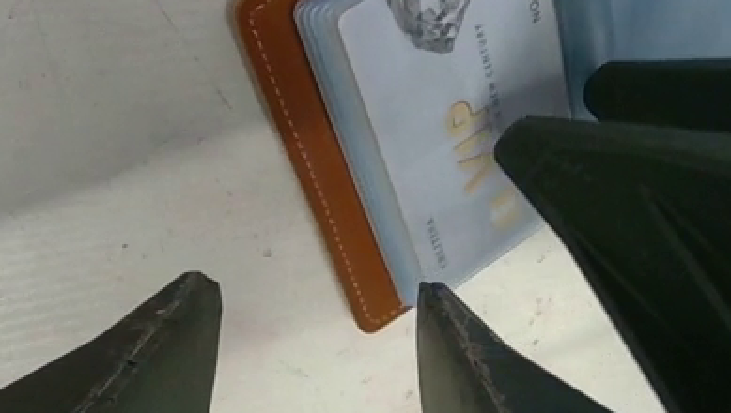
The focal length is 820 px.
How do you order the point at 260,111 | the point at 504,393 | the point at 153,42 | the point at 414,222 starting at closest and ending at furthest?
the point at 504,393, the point at 153,42, the point at 260,111, the point at 414,222

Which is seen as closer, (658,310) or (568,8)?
(658,310)

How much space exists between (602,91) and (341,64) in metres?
0.079

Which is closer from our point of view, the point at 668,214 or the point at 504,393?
the point at 504,393

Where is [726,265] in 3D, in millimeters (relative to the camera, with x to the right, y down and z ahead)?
(70, 12, 161)

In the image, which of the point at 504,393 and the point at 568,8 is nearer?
the point at 504,393

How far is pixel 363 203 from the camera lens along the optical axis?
0.204 metres

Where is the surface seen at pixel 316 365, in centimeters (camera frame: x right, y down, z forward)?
(-1.4, 4.5, 23.3)

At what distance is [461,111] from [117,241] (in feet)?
0.283

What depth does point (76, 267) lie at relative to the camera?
0.586 feet

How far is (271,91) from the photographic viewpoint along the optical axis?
0.592 feet

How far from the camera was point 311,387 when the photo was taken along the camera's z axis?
0.775 feet

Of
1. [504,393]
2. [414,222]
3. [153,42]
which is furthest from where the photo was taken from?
[414,222]

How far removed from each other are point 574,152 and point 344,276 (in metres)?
0.073

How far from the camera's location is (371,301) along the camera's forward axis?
226 millimetres

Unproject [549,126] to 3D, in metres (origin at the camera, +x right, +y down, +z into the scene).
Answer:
(0.041, -0.018, 0.181)

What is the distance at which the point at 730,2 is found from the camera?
21.9 cm

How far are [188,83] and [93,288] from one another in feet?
0.172

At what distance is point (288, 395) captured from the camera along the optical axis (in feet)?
0.764

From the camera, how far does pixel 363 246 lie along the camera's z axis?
0.214m

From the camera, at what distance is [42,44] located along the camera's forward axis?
152 mm

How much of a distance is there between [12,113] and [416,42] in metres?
0.086

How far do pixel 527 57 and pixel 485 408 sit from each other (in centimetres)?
13.2
